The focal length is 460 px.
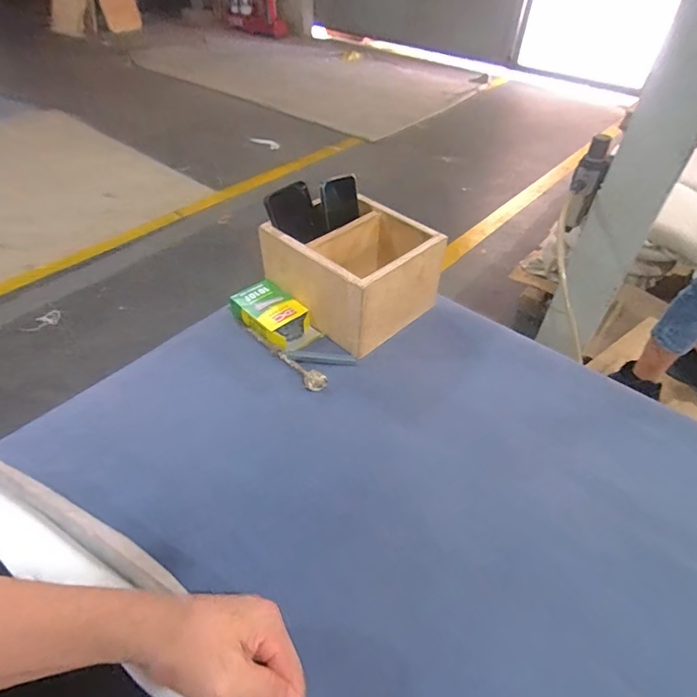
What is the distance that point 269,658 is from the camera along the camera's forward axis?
0.342 meters

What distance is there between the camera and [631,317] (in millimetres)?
1586

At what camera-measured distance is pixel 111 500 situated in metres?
0.487

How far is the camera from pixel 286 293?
0.739 metres

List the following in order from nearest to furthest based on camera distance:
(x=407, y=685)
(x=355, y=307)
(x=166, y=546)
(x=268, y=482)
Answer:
1. (x=407, y=685)
2. (x=166, y=546)
3. (x=268, y=482)
4. (x=355, y=307)

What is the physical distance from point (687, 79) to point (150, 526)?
1104 mm

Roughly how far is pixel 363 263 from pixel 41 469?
0.512 meters

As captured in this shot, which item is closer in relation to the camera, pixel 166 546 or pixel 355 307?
pixel 166 546

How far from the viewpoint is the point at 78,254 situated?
2168 mm

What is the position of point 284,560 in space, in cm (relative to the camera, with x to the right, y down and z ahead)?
(-6.5, 21.8, 46.9)

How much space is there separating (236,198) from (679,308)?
2.140 m

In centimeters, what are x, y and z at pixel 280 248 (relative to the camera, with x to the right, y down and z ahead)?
(-10.1, -14.8, 67.7)

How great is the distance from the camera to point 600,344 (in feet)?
4.868

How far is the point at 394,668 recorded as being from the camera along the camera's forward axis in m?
0.416

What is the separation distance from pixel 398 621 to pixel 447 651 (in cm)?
5.1

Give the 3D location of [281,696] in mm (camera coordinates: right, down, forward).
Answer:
(-49, 254, 334)

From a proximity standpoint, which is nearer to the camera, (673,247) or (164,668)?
(164,668)

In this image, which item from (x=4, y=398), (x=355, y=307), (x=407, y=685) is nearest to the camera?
(x=407, y=685)

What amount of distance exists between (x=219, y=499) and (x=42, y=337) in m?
1.722

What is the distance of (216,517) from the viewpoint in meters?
0.484

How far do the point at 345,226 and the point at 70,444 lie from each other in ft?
1.580

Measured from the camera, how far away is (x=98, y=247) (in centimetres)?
223.8

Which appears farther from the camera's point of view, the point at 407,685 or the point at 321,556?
the point at 321,556
